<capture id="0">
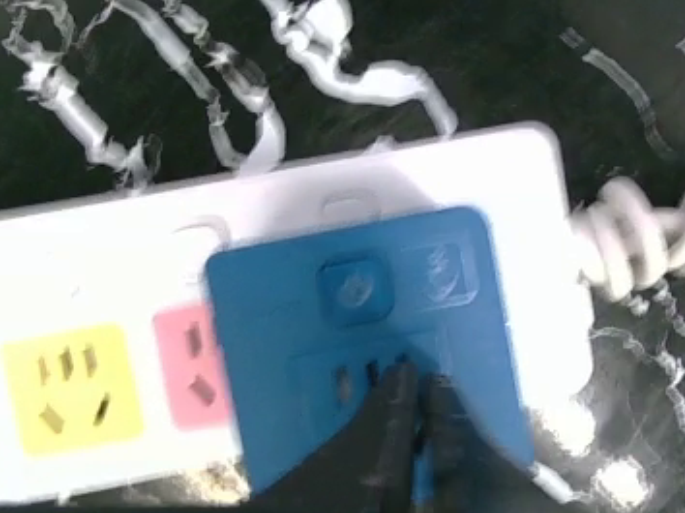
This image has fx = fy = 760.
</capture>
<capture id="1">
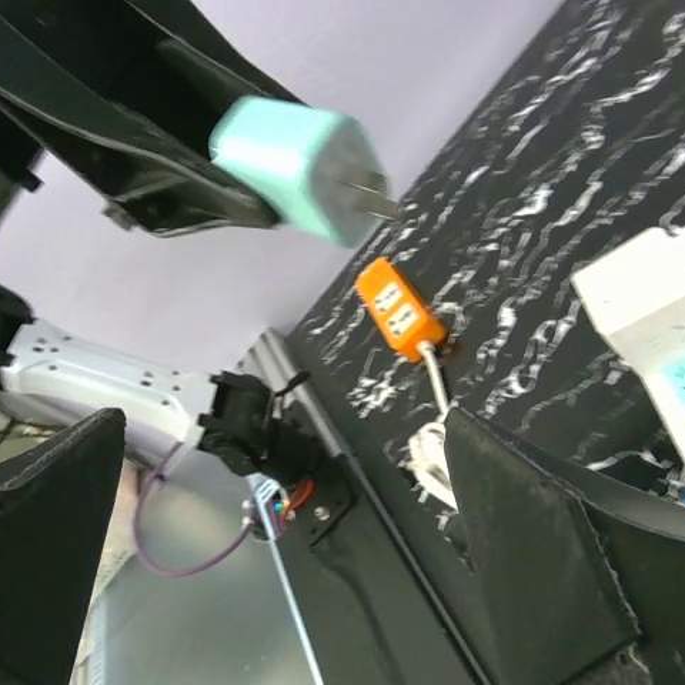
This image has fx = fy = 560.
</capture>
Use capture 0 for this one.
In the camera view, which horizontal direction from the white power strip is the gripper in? Right.
